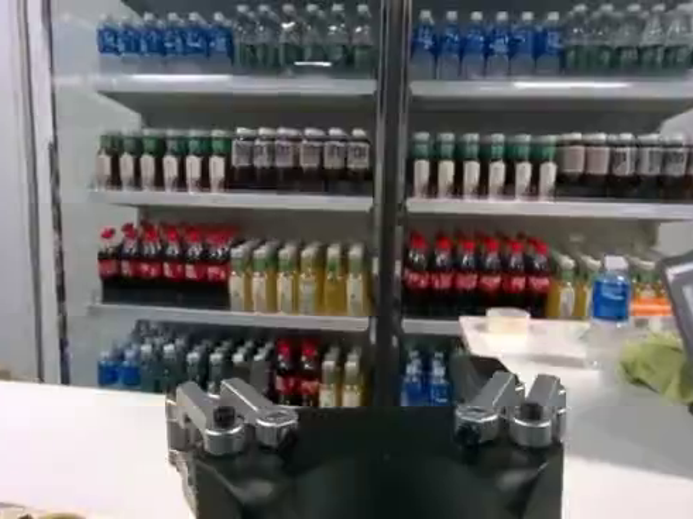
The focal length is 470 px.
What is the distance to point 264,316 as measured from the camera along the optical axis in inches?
55.49

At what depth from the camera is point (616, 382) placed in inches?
30.72

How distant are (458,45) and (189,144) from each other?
2.833ft

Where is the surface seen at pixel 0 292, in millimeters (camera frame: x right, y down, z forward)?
(-1645, 158, 2215)

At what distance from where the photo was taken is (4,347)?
224.7 centimetres

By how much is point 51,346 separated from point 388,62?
6.628 feet

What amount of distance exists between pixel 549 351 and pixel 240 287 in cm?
89.9

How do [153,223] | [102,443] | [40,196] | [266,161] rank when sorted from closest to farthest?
1. [102,443]
2. [266,161]
3. [153,223]
4. [40,196]

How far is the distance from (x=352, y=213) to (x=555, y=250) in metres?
0.711

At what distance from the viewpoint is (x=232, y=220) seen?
1.726 meters

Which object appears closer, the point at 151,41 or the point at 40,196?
the point at 151,41

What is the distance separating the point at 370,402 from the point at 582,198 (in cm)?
89.1

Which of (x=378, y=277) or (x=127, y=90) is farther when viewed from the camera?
(x=127, y=90)

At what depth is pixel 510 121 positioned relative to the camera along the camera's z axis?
1568 millimetres

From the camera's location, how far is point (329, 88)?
1403 mm

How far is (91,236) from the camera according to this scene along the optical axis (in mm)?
2109

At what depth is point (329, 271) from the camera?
1.427m

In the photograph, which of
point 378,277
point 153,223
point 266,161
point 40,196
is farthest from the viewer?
point 40,196

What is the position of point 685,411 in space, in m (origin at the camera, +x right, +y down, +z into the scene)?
(0.504, 0.225, 0.678)

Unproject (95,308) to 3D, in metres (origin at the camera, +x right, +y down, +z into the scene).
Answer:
(-0.803, 0.156, 1.491)

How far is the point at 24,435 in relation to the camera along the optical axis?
557 millimetres

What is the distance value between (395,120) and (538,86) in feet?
1.507

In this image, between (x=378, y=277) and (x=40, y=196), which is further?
(x=40, y=196)
